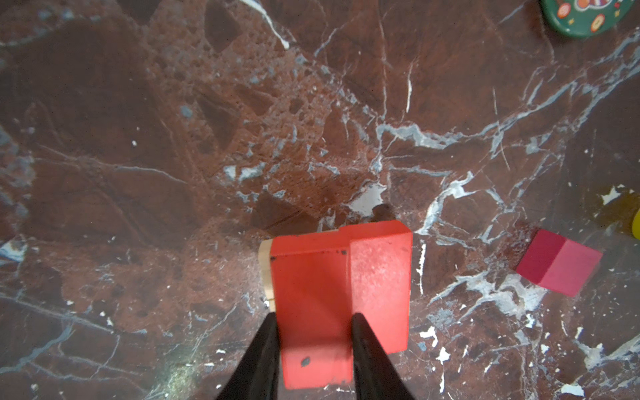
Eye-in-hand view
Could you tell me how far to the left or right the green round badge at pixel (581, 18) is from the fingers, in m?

0.122m right

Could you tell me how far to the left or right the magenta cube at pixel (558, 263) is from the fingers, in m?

0.139m right

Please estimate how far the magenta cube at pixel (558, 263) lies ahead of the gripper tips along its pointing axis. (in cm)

3.7cm

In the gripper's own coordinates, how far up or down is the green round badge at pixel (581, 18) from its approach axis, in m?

0.111m up

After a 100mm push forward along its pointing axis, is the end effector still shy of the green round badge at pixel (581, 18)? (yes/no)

No

